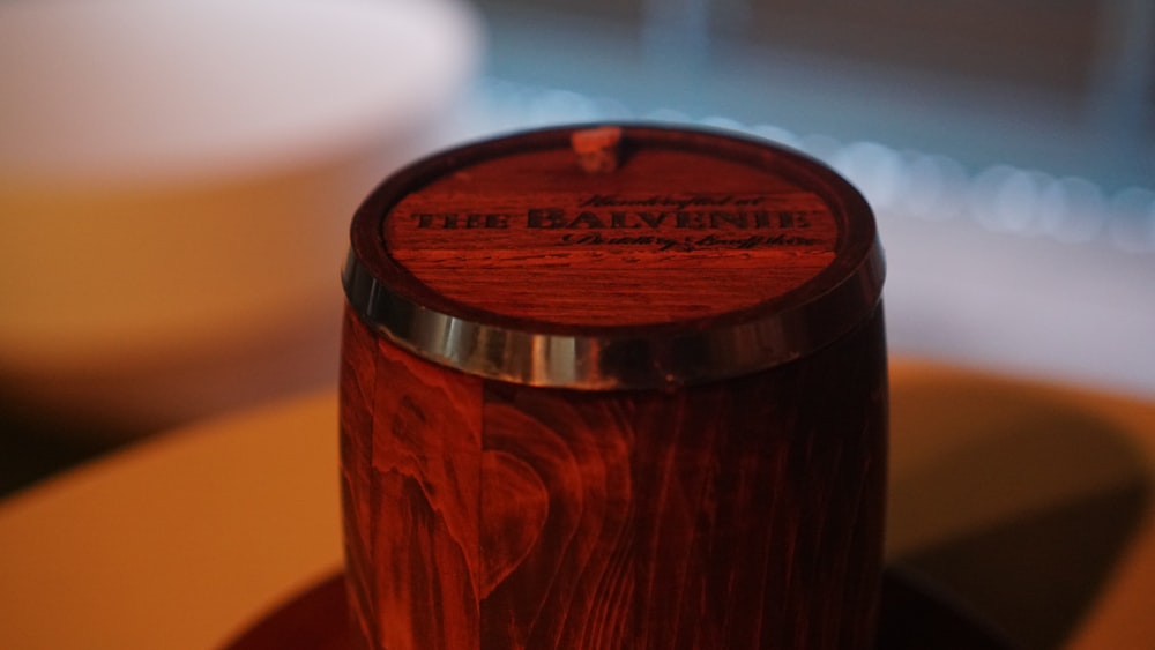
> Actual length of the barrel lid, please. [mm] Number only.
140
